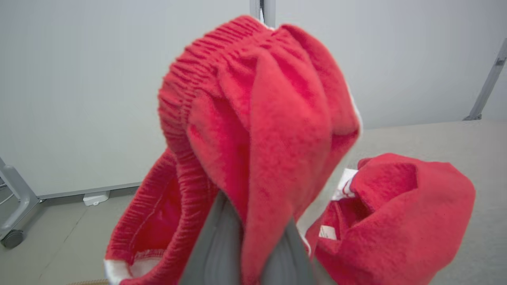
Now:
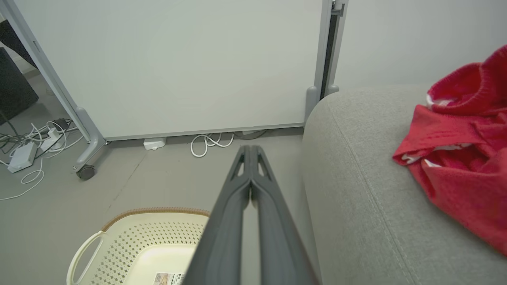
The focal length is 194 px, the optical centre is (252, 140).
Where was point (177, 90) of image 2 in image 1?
[119, 143]
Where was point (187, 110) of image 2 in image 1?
[131, 162]
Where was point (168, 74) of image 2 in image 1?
[107, 128]
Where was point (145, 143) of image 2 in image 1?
[85, 198]
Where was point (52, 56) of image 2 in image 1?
out of view
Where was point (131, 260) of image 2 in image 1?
out of view
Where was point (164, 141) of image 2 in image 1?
[107, 195]
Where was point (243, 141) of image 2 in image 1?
hidden
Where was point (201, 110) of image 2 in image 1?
[146, 161]
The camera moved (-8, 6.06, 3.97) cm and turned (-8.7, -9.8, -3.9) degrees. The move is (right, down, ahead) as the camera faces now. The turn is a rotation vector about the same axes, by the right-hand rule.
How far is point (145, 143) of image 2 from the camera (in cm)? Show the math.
In image 1: (85, 198)
Lens distortion: too large to triangulate
Depth ≈ 89.7 cm
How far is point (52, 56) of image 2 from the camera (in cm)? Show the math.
In image 1: out of view, so can't triangulate
Depth ≈ 65.3 cm
